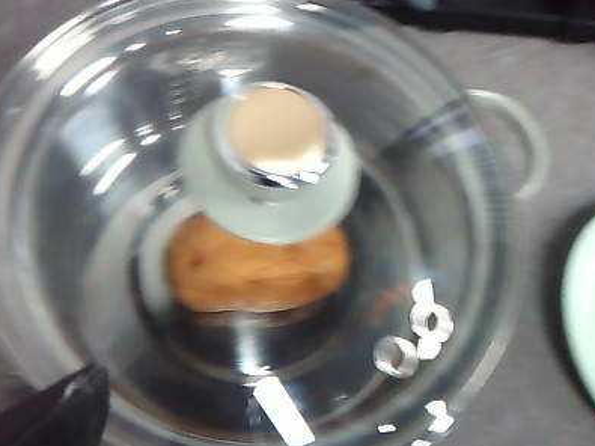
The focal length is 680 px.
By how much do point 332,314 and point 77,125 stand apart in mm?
172

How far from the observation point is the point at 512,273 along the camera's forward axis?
31.9 centimetres

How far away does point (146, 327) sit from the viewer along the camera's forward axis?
382 mm

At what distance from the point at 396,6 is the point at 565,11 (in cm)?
15.0

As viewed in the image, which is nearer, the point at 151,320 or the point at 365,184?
the point at 151,320

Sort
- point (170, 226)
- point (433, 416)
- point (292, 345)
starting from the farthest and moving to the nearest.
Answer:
point (170, 226) → point (292, 345) → point (433, 416)

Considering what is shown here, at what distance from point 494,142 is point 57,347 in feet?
0.736

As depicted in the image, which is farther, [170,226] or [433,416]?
[170,226]

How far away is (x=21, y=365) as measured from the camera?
0.274 meters

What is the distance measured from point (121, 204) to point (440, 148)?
17.5cm

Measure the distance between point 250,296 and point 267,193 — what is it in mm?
94

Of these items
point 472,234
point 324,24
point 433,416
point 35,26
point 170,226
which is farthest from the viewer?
point 35,26

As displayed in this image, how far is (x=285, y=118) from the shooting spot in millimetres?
267

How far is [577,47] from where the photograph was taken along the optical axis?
55.8cm

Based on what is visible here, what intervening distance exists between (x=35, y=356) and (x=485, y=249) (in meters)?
0.204

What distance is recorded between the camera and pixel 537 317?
1.503 ft

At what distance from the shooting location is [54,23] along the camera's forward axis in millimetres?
500

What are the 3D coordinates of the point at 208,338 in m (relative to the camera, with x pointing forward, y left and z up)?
(0.387, 0.049, -0.064)

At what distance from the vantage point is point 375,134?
407mm

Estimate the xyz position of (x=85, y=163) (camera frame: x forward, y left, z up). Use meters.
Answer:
(0.348, 0.103, 0.029)

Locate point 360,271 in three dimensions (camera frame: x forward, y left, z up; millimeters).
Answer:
(415, -38, -30)

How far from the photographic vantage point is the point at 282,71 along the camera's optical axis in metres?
0.386

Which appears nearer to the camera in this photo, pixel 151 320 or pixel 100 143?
pixel 100 143
